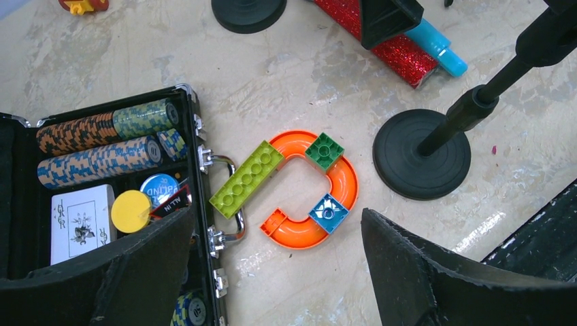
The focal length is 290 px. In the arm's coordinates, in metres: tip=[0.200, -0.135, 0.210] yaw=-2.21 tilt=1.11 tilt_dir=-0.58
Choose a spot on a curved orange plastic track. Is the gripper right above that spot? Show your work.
Curved orange plastic track: pixel (348, 187)
Going straight down, the gripper lands at: (304, 231)
Error right in the picture ≈ 0.052 m
Error up in the picture ≈ 0.050 m
Picture right, in the arm's axes = (cos(yaw), sin(yaw)) = (cos(-2.21), sin(-2.21)) = (-0.597, -0.803)
Picture up, in the arm's axes = (-sin(yaw), cos(yaw)) = (0.803, -0.597)
Move = error right · picture right + error up · picture up = 0.052 · (-0.597, -0.803) + 0.050 · (0.803, -0.597) = (0.009, -0.072) m
Goal = tip + move = (0.200, -0.135) + (0.009, -0.072) = (0.209, -0.207) m
Distance to move = √(0.009² + (-0.072)²) = 0.073 m
Lined up (within 0.02 m)? 0.073 ≥ 0.02, so no
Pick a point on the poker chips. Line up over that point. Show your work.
Poker chips: pixel (102, 153)
Going straight down, the gripper lands at: (304, 231)
Error right in the picture ≈ -0.232 m
Error up in the picture ≈ 0.088 m
Picture right, in the arm's axes = (cos(yaw), sin(yaw)) = (cos(-2.21), sin(-2.21)) = (-0.597, -0.803)
Picture up, in the arm's axes = (-sin(yaw), cos(yaw)) = (0.803, -0.597)
Move = error right · picture right + error up · picture up = -0.232 · (-0.597, -0.803) + 0.088 · (0.803, -0.597) = (0.209, 0.134) m
Goal = tip + move = (0.200, -0.135) + (0.209, 0.134) = (0.409, -0.001) m
Distance to move = √(0.209² + 0.134²) = 0.248 m
Already lined up (within 0.02 m)? 0.248 ≥ 0.02, so no
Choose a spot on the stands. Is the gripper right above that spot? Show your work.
Stands: pixel (422, 154)
Going straight down, the gripper lands at: (304, 231)
Error right in the picture ≈ 0.136 m
Error up in the picture ≈ 0.084 m
Picture right, in the arm's axes = (cos(yaw), sin(yaw)) = (cos(-2.21), sin(-2.21)) = (-0.597, -0.803)
Picture up, in the arm's axes = (-sin(yaw), cos(yaw)) = (0.803, -0.597)
Move = error right · picture right + error up · picture up = 0.136 · (-0.597, -0.803) + 0.084 · (0.803, -0.597) = (-0.014, -0.159) m
Goal = tip + move = (0.200, -0.135) + (-0.014, -0.159) = (0.186, -0.294) m
Distance to move = √((-0.014)² + (-0.159)²) = 0.160 m
Lined up (within 0.02 m)? 0.160 ≥ 0.02, so no
